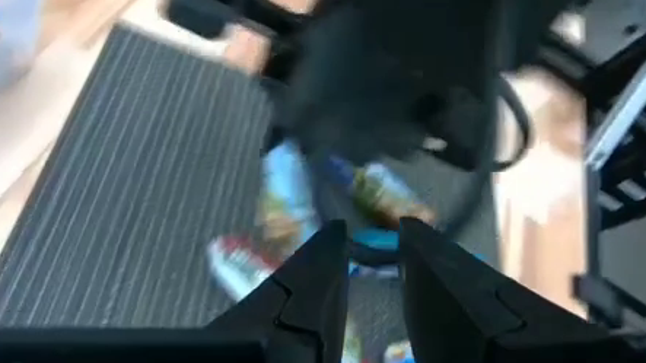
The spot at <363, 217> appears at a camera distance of 37 centimeters.
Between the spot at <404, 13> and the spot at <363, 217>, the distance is 24 centimeters.
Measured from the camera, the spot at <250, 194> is 34 centimeters away.
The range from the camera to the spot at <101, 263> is 28 centimeters.
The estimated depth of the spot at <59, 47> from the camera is 32 centimeters.
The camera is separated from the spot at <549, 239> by 45 centimeters.
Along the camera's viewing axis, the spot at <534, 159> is 50 centimeters out.
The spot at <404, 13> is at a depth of 14 centimeters.
